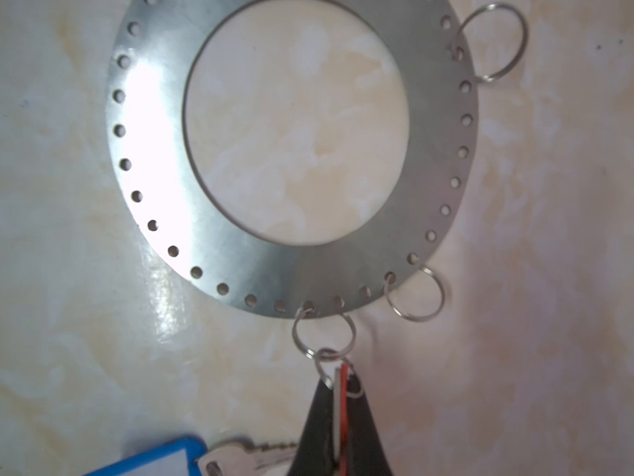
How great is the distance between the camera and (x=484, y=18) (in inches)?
3.89

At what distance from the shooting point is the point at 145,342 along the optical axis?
11.3cm

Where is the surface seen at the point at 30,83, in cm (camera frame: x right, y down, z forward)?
(-10.1, -5.1, 10.3)

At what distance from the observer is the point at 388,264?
10.9cm

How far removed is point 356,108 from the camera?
0.103 m

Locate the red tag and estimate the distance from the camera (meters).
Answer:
(343, 397), 0.080 meters

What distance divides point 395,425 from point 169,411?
0.097 meters

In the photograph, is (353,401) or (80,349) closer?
(353,401)

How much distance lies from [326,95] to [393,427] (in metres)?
0.134

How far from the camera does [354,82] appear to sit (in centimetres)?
10.2

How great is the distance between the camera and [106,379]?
11.5cm

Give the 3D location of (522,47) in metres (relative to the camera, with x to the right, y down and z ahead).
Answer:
(0.082, -0.071, 0.100)

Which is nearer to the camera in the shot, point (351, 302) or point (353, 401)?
point (353, 401)

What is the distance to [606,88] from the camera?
0.101 m

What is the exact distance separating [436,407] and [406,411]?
0.045 ft

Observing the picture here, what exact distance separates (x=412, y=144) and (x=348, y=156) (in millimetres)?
26

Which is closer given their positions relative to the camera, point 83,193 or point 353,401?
point 353,401

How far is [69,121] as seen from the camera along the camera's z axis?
10.4cm
